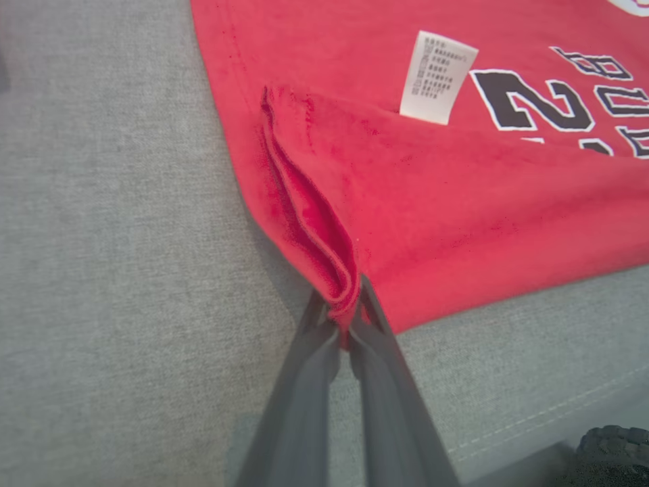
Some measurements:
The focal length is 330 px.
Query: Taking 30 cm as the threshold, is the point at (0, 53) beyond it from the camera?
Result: No.
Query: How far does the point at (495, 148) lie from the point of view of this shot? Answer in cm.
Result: I'd estimate 15.3 cm.
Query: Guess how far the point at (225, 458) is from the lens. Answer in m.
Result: It's roughly 0.105 m from the lens.
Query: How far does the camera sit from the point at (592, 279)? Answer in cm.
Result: Close to 15.7 cm.
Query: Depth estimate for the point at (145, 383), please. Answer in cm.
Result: Roughly 10.7 cm.
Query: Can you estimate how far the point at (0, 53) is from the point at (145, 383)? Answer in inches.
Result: Close to 5.7 in.
